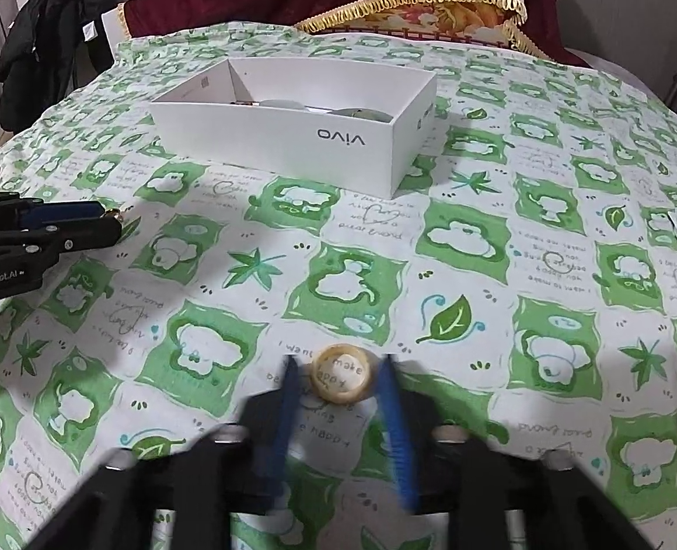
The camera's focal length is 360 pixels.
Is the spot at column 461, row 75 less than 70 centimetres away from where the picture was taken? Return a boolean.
True
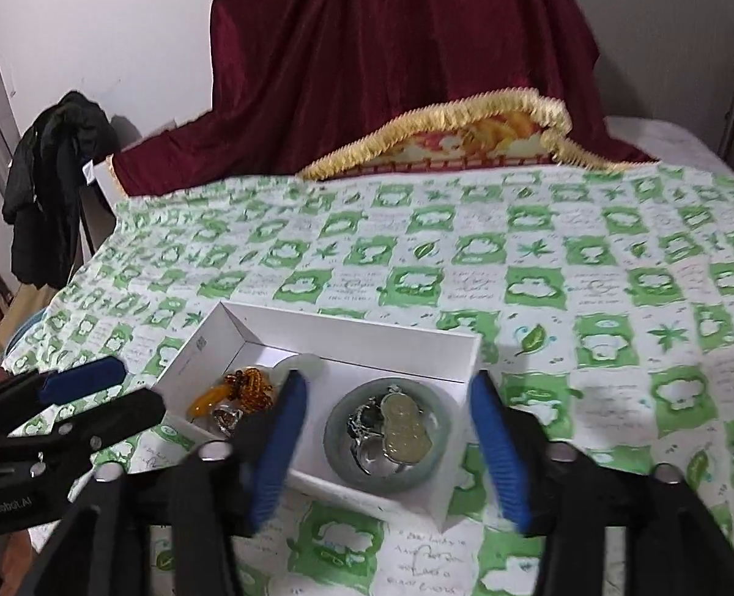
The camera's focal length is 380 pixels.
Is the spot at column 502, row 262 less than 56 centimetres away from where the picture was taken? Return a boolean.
True
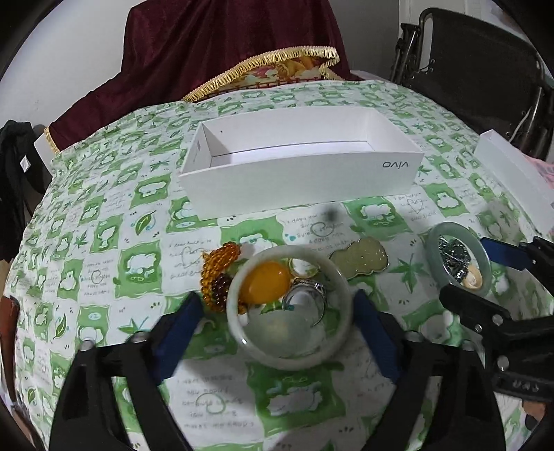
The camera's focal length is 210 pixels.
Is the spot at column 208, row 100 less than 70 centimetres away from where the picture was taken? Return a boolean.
True
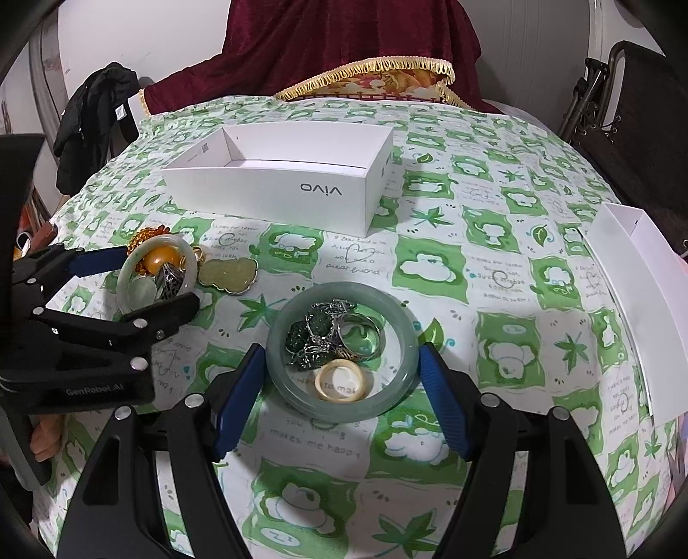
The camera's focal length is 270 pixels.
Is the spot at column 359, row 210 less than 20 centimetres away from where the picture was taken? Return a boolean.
True
